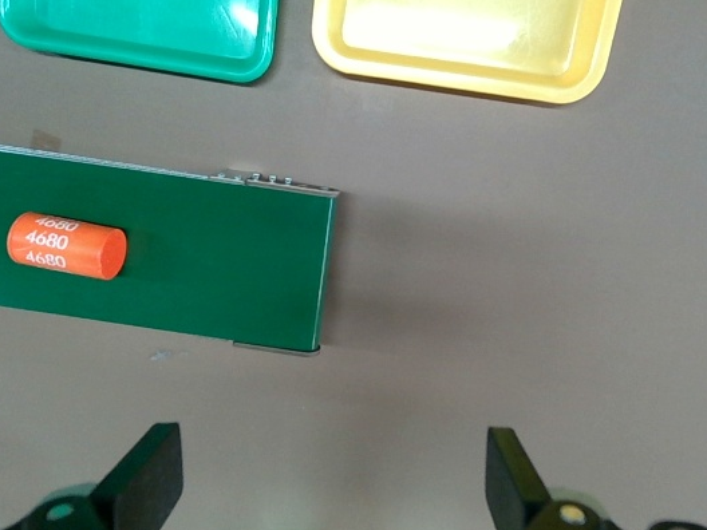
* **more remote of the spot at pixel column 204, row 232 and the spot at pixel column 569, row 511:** spot at pixel column 204, row 232
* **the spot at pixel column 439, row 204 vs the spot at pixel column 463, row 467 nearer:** spot at pixel column 439, row 204
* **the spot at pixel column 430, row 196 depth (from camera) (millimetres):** 515
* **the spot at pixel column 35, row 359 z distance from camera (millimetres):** 598
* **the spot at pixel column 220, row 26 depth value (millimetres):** 483
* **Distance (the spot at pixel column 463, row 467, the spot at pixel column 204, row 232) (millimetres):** 394
